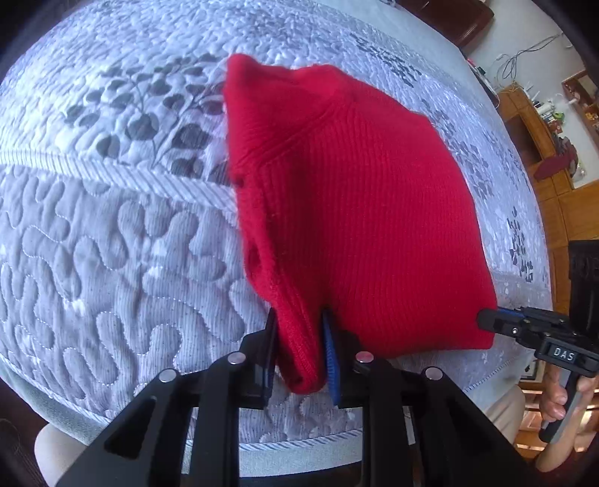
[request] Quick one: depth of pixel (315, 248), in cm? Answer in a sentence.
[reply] That's 11.4 cm.
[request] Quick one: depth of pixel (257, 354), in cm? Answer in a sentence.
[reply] That's 7.8 cm.
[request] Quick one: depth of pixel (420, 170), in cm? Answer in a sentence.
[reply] That's 15.5 cm.
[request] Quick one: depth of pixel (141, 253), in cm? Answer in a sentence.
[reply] That's 10.5 cm.
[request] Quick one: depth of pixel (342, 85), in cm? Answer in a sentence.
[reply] That's 15.6 cm.
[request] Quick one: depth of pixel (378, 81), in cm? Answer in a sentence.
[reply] That's 27.1 cm.
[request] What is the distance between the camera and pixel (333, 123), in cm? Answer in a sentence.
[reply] The depth is 12.8 cm.
